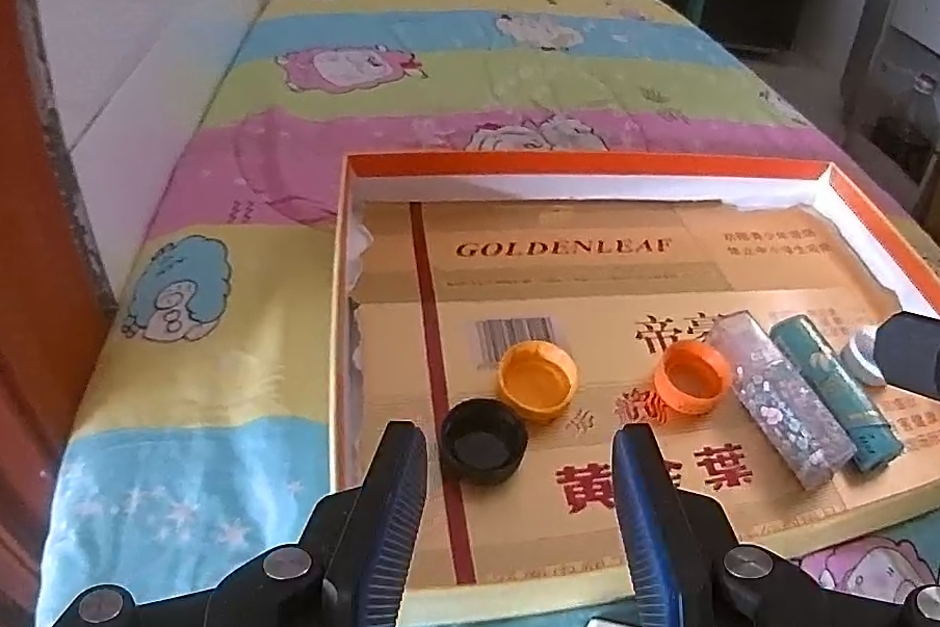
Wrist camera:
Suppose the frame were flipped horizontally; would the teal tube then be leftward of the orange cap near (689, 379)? yes
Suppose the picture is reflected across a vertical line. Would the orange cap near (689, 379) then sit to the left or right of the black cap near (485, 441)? left
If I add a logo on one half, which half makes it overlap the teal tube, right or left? right
